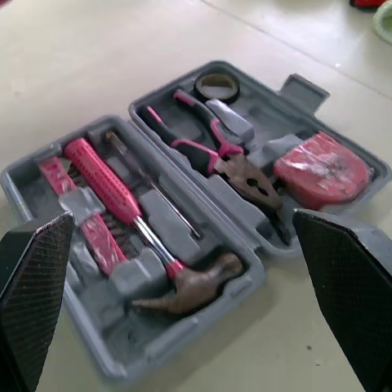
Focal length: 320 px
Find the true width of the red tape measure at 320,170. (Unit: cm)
~5.8 cm

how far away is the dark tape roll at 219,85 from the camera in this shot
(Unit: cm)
~32.0 cm

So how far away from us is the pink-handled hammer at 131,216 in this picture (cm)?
~23.8 cm

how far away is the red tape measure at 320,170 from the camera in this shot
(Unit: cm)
~23.3 cm

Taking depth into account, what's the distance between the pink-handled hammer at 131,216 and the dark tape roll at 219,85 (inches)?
~6.7 in

